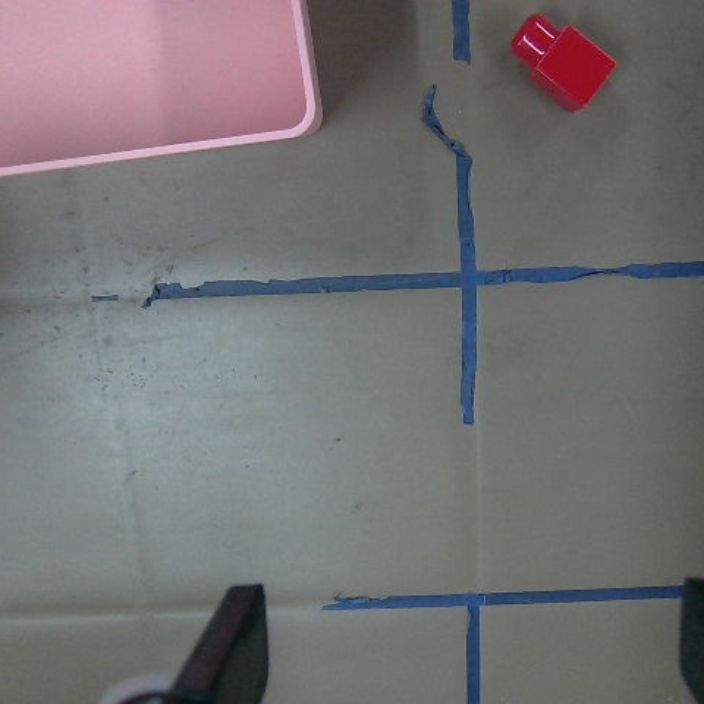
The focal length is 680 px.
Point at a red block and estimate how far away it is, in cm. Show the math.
Pixel: (571, 66)
Edge pixels: (521, 28), (598, 90)
Apparent size = sqrt((598 - 521)**2 + (90 - 28)**2) = 99 px
Physical size ~ 5.7 cm
Depth = focal length * physical size / apparent size = 680 * 5.7 / 99 = 39.2 cm
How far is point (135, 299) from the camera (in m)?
0.453
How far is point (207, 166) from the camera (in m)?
0.433
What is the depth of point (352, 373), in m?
0.465
